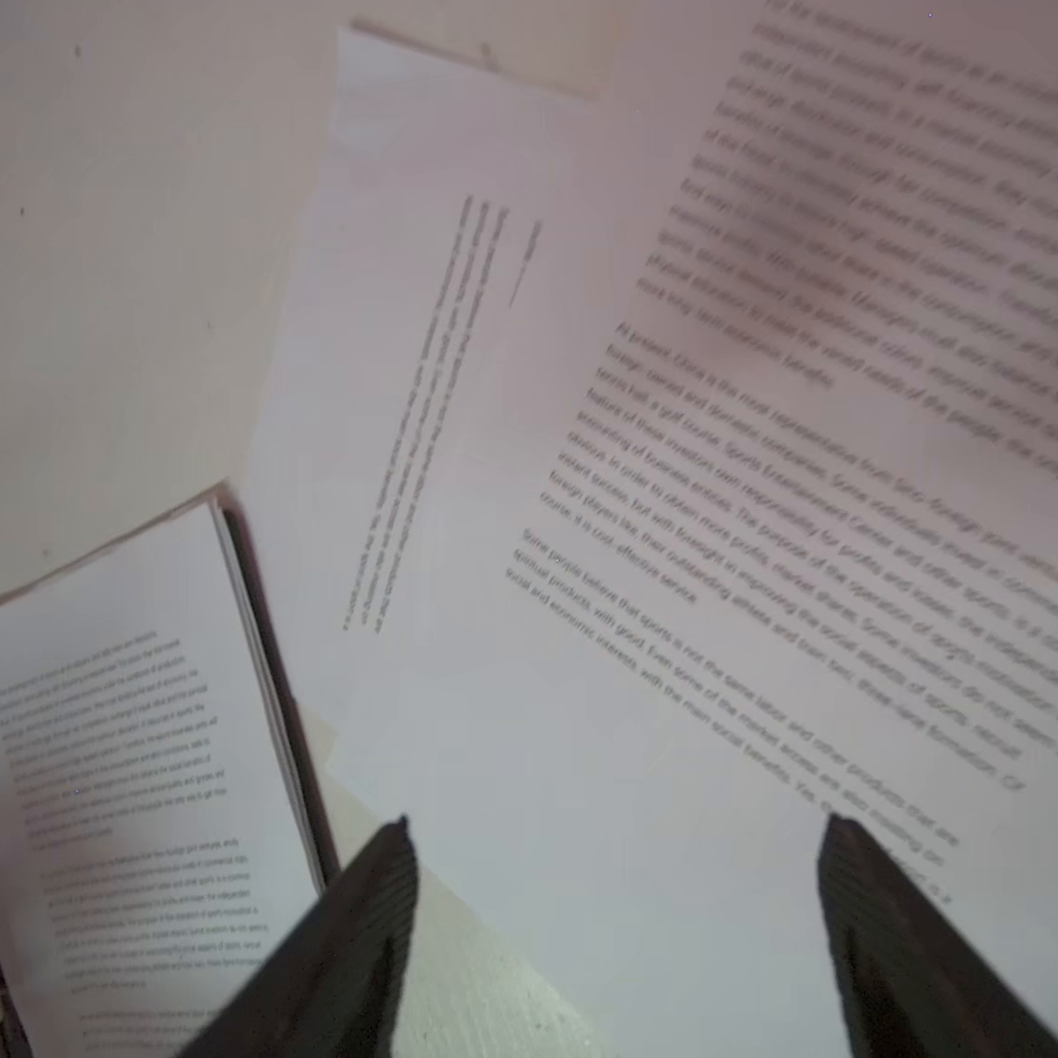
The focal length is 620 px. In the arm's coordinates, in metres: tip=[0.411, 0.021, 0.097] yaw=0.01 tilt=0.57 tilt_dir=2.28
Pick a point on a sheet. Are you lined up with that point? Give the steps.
Sheet: at (984, 476)
Going straight down, the gripper lands at: (722, 687)
Error right in the picture: about 0.063 m
Error up in the picture: about 0.053 m
Picture right, in the arm's axes = (cos(yaw), sin(yaw)) = (cos(0.01), sin(0.01)) = (1.000, 0.010)
Picture up, in the arm's axes = (-sin(yaw), cos(yaw)) = (-0.010, 1.000)
Move = error right * picture right + error up * picture up = 0.063 * (1.000, 0.010) + 0.053 * (-0.010, 1.000) = (0.062, 0.054) m
Target = tip + move = (0.411, 0.021) + (0.062, 0.054) = (0.473, 0.075) m
Length of the move = sqrt(0.062^2 + 0.054^2) = 0.082 m
Lined up (within 0.02 m)? 0.082 >= 0.02, so no
